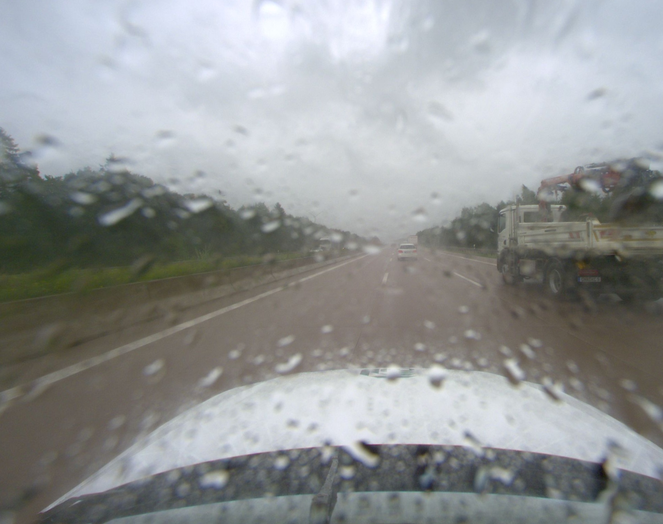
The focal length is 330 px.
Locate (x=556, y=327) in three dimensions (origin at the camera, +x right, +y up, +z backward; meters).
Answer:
(4.00, -1.16, -5.41)

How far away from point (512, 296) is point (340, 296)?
4.79 m

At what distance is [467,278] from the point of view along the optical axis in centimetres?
1351

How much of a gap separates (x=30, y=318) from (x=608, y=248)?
948cm

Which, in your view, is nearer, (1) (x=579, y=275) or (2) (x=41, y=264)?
(1) (x=579, y=275)

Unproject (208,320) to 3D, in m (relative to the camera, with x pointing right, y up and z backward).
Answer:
(-2.51, -1.20, -7.67)

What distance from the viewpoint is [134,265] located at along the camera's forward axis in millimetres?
9562

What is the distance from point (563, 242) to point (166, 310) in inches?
366

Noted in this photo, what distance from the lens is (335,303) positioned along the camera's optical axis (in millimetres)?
8521

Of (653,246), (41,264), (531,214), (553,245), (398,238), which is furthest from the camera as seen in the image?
(398,238)

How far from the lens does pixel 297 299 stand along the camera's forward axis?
985cm

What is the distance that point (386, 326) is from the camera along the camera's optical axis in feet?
20.4

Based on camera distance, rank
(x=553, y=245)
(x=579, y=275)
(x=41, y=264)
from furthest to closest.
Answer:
(x=553, y=245)
(x=41, y=264)
(x=579, y=275)

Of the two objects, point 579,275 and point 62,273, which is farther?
point 62,273

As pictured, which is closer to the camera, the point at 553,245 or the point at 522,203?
the point at 553,245

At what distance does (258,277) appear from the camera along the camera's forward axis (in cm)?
1330

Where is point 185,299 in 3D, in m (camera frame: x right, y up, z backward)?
(-3.46, -0.88, -8.92)

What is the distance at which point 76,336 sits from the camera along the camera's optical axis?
622 cm

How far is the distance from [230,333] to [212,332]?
28cm

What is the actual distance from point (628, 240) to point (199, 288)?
9.85 metres

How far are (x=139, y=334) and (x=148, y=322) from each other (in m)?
1.15

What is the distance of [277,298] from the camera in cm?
994

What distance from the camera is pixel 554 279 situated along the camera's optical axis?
777 cm
